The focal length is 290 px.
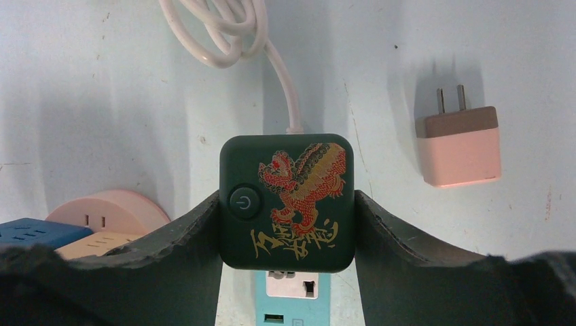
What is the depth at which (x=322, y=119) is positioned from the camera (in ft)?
0.637

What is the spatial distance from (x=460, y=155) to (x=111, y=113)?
230 millimetres

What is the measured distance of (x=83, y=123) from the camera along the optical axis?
21.0 centimetres

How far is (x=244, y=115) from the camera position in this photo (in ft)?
0.651

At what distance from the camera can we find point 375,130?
7.55 inches

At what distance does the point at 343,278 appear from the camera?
0.204m

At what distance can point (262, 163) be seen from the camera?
0.118 meters

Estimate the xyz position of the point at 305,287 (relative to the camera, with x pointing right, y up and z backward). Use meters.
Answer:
(0.009, -0.075, -0.176)

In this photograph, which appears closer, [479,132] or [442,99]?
[479,132]

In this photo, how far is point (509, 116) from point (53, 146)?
1.036 ft

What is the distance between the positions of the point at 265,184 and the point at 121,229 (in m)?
0.124

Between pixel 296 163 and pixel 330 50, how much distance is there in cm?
10.6

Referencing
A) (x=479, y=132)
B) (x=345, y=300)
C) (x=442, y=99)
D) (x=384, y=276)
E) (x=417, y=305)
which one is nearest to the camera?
(x=417, y=305)

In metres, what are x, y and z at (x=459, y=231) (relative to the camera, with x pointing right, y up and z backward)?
(0.113, -0.045, -0.193)

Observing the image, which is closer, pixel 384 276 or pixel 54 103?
pixel 384 276

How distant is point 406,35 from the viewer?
0.604 ft

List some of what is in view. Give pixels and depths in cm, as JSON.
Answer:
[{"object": "dark green cube plug", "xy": [286, 197], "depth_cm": 11.6}, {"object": "pink adapter", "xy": [458, 146], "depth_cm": 16.3}, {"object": "teal power strip", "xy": [289, 308], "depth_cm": 17.8}]

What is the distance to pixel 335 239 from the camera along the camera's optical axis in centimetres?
11.5
